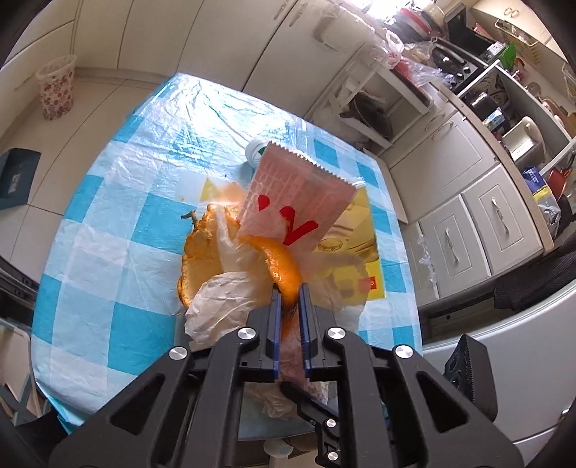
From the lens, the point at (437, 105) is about seventy-two centimetres away.
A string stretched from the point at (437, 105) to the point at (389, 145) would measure thirty-four centimetres.
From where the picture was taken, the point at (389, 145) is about ninety-six centimetres away.
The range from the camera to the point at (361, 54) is seventy-one centimetres.
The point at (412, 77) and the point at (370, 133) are thirty-five centimetres apart.
